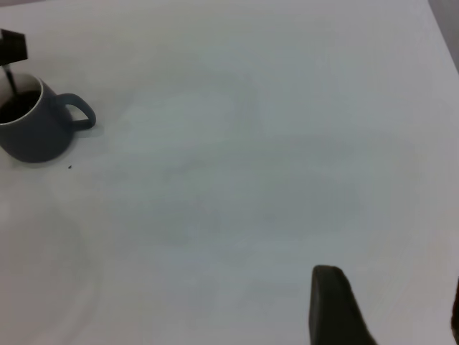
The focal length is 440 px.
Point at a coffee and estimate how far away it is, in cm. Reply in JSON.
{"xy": [19, 104], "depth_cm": 55.1}
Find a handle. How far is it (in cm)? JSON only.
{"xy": [66, 98], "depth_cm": 53.6}
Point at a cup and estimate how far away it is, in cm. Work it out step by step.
Pixel: (36, 136)
Edge pixels: (48, 85), (48, 160)
Size in the image = 160 − 85 = 75 px
True size ≈ 9.6 cm
Depth = focal length × true size / size in the image = 440 × 9.6 / 75 = 56.3 cm
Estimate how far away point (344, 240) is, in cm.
48.6
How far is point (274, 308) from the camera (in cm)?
45.6
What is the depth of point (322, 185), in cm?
52.0
